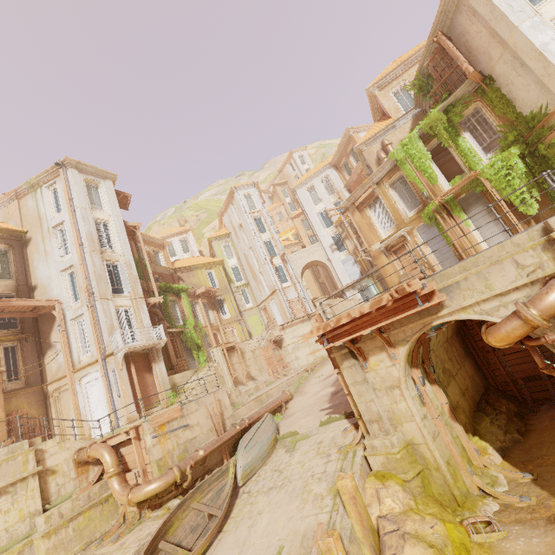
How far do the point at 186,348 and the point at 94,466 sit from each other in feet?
47.9

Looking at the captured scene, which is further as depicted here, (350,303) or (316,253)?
(316,253)

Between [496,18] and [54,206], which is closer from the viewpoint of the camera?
[496,18]

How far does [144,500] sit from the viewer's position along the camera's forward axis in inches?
409

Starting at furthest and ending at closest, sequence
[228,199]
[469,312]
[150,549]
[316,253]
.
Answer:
1. [228,199]
2. [316,253]
3. [150,549]
4. [469,312]

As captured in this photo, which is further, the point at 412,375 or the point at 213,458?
the point at 213,458

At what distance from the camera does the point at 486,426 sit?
34.9ft

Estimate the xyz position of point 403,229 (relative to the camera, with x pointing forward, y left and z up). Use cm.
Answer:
(1895, -862, 329)

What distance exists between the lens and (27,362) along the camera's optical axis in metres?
18.6

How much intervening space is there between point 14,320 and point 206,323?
1592cm

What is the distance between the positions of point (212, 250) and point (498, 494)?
41.8 meters

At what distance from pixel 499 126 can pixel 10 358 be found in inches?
1281

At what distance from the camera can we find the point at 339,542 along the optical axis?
597cm

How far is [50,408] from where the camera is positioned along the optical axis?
59.3 feet

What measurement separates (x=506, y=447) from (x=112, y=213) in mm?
28268

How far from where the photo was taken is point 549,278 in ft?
20.5

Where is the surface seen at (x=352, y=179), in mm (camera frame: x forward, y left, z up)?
(34875, -9427, 12370)

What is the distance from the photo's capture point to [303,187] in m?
39.3

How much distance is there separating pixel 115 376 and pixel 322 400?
509 inches

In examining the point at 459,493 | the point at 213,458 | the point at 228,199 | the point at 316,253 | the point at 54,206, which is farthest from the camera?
the point at 228,199

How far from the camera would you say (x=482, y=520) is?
7305 mm

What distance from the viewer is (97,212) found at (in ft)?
73.5

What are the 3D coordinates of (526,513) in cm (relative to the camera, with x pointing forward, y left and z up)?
(735, -660, -626)
